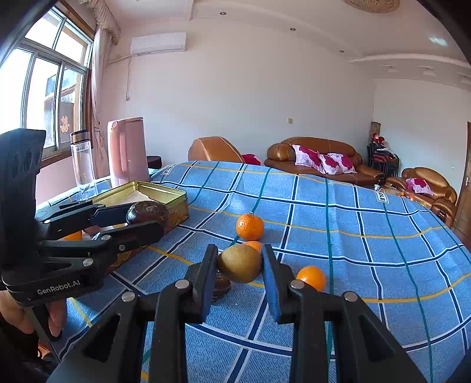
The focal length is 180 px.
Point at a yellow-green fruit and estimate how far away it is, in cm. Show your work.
Position in the image: (240, 262)
Opposite edges: (239, 244), (239, 283)
Apparent size = 283 − 244 = 39 px
True size ≈ 2.4 cm
Distance from the camera = focal length × true size / apparent size = 180 × 2.4 / 39 = 11.1 cm
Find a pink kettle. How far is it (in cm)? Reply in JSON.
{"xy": [127, 151], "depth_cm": 43.6}
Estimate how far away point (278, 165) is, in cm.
242.5
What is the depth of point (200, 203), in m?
0.418
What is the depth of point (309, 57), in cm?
227.1
